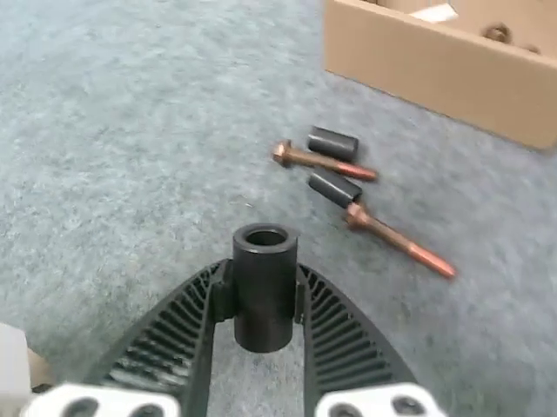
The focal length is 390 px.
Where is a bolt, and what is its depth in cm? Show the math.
Location: (287, 155)
Opposite edges: (274, 149), (363, 180)
Apparent span = √((363 - 274)² + (180 - 149)²) = 94 px
Physical span ≈ 6.8 cm
Depth = focal length · physical span / apparent span = 390 · 6.8 / 94 = 28.2 cm
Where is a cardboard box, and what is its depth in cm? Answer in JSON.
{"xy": [490, 84], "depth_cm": 26.2}
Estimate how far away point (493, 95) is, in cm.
26.6
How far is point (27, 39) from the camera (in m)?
0.41
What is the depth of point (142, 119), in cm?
33.0
